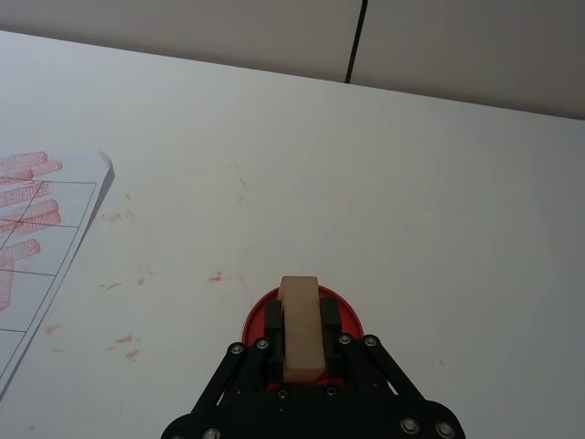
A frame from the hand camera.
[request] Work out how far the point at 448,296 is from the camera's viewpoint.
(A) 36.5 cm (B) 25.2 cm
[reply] (B) 25.2 cm
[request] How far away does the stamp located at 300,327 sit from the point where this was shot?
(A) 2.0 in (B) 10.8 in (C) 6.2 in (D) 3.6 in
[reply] (C) 6.2 in
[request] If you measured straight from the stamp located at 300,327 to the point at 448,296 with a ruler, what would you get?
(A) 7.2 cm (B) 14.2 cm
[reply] (B) 14.2 cm
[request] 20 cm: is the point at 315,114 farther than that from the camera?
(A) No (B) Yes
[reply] (B) Yes
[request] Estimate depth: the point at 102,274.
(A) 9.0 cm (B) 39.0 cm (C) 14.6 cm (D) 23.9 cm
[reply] (D) 23.9 cm
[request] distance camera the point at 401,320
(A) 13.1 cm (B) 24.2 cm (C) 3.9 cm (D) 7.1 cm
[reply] (B) 24.2 cm
